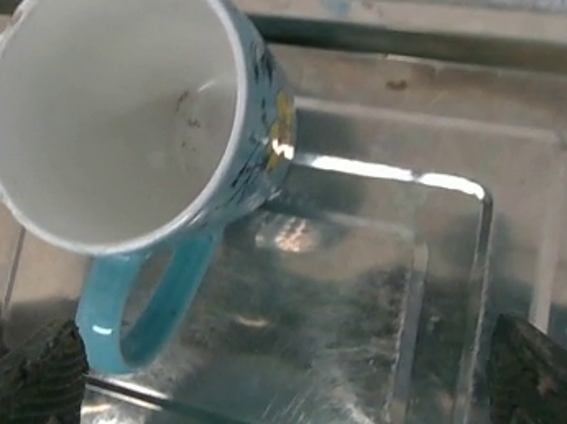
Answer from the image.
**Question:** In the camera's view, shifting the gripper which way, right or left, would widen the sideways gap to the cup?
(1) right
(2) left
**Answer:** 1

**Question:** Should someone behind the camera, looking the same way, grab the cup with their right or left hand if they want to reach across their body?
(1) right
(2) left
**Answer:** 1

